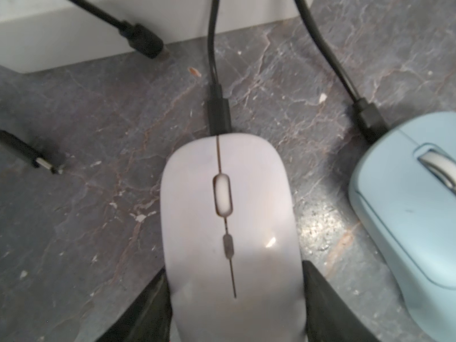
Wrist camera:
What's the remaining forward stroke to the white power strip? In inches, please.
1.0 inches.
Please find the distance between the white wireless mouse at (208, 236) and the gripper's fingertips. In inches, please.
1.4 inches.
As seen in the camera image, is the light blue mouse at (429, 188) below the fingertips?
No.
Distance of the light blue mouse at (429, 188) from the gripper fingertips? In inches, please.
3.4 inches.
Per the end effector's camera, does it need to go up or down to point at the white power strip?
Up.
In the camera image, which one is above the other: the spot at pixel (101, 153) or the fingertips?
The spot at pixel (101, 153).
